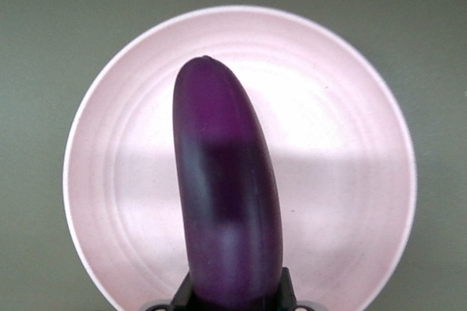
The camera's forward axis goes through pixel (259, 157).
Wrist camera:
1. Suppose the camera sits at the origin with axes x right, y down, z forward. Where, in m, is the glossy purple eggplant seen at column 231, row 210?
(-0.010, 0.019, 0.122)
